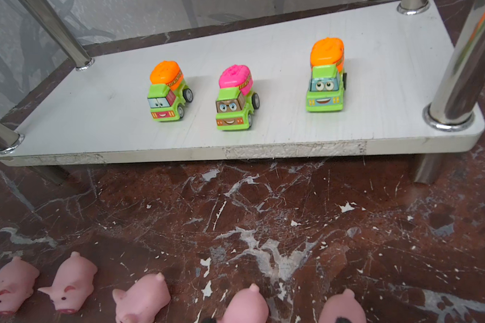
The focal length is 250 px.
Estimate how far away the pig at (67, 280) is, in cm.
22.5
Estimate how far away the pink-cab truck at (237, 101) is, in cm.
19.9
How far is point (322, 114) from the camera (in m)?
0.20
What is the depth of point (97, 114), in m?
0.29
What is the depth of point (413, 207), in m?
0.21
